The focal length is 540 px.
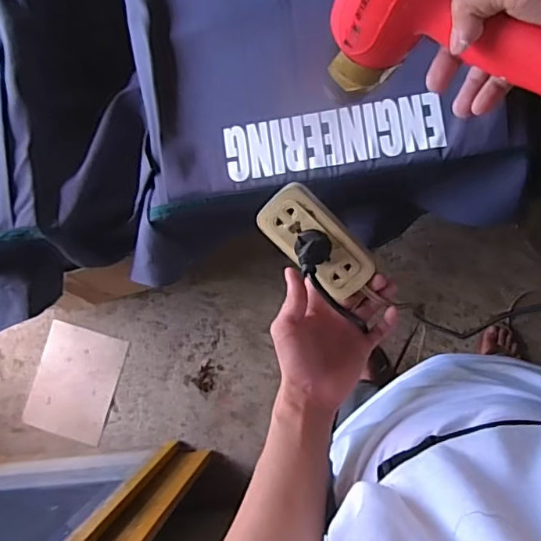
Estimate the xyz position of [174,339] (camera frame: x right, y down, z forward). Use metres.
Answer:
(-0.244, 0.190, 1.528)

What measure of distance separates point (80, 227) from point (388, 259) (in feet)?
3.000

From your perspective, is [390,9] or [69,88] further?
[69,88]

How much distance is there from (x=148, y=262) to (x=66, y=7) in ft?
1.130

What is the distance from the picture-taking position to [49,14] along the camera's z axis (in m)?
0.702

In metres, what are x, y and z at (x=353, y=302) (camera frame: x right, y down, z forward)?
(0.090, 0.033, 0.540)

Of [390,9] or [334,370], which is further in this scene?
[334,370]

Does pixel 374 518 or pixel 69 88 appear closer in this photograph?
pixel 374 518

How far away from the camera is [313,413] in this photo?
48.1cm

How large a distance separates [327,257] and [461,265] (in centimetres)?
96.4

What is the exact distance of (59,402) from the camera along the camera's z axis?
1.586 m

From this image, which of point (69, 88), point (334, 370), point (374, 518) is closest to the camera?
point (374, 518)

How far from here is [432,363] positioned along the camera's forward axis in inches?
23.81

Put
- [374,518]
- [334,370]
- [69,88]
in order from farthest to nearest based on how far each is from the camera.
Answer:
[69,88], [334,370], [374,518]

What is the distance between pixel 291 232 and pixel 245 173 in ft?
0.389

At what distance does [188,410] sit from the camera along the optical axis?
1495 mm

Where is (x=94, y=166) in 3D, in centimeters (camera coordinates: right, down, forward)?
(-20.1, -12.5, 67.9)

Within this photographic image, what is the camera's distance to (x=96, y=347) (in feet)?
5.172

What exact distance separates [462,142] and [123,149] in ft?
1.364

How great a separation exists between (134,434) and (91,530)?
18.29 inches

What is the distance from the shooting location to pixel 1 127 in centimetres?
66.5

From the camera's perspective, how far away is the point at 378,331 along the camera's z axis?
1.746 feet

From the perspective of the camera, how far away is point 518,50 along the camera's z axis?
0.999 ft
